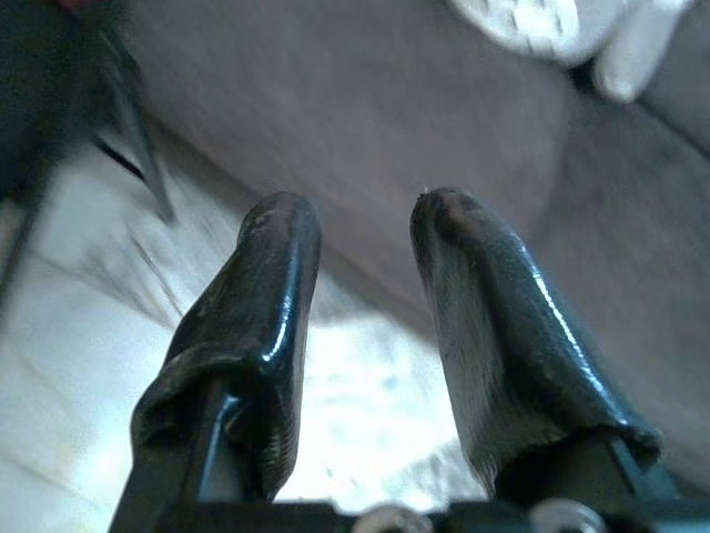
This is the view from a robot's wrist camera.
- Check if point (166, 270) is closer to camera than point (596, 359).
- no
- How far from point (423, 492) is point (214, 208)? Tell me briefly.
- roughly 710 mm
- Tell me the distance between the camera and point (456, 244). Tell me briefly.
- Roughly 73 mm.
- Who is nearer to the camera, point (214, 208) or point (586, 495)? Tell me briefly.
- Should be point (586, 495).
- So how far is point (166, 270) from point (586, 495)? Tell me briefly.
- Looks like 836 mm.
